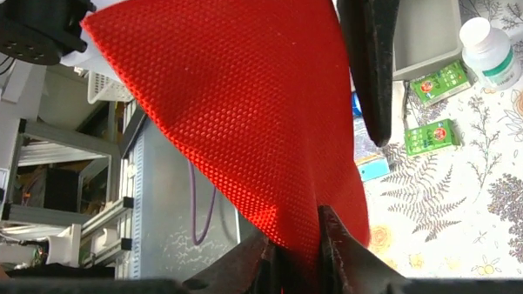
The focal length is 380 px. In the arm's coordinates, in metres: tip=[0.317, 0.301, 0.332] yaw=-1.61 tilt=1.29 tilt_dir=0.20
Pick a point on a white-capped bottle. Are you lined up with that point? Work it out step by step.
White-capped bottle: pixel (488, 56)
Where the gripper would land if it went straight down: (504, 261)
Gap right in the picture ~ 0.034 m, ignoring height (the point only appears left of the landing spot because of the viewpoint)
Gap up in the picture ~ 0.193 m
Picture right, in the arm's axes = (cos(yaw), sin(yaw)) = (cos(-1.61), sin(-1.61)) = (-0.039, -0.999)
Picture up, in the arm's axes = (-sin(yaw), cos(yaw)) = (0.999, -0.039)
Move = gap right * picture right + gap up * picture up = 0.034 * (-0.039, -0.999) + 0.193 * (0.999, -0.039) = (0.191, -0.041) m
Target = tip + move = (0.317, 0.301) + (0.191, -0.041) = (0.508, 0.260) m
Length of the move = sqrt(0.191**2 + (-0.041)**2) = 0.195 m
Lined up (within 0.02 m)? 0.195 >= 0.02, so no
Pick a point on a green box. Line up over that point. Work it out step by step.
Green box: pixel (432, 136)
Where the gripper would land if it went straight down: (504, 261)
Gap right in the picture ~ -0.052 m
Gap up in the picture ~ 0.148 m
Picture right, in the arm's axes = (cos(yaw), sin(yaw)) = (cos(-1.61), sin(-1.61)) = (-0.039, -0.999)
Picture up, in the arm's axes = (-sin(yaw), cos(yaw)) = (0.999, -0.039)
Move = gap right * picture right + gap up * picture up = -0.052 * (-0.039, -0.999) + 0.148 * (0.999, -0.039) = (0.150, 0.046) m
Target = tip + move = (0.317, 0.301) + (0.150, 0.046) = (0.467, 0.347) m
Length of the move = sqrt(0.150**2 + 0.046**2) = 0.157 m
Lined up before moving (within 0.02 m)? 0.157 >= 0.02, so no
